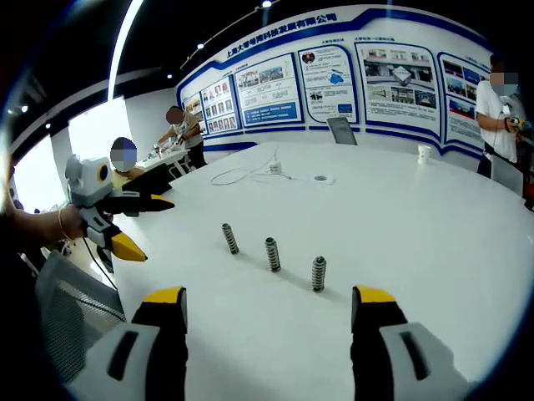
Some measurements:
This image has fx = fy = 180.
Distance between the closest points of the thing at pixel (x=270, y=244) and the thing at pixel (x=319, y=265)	5.6 centimetres
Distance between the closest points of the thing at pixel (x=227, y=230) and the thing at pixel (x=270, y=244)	7.2 centimetres
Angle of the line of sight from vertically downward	63 degrees
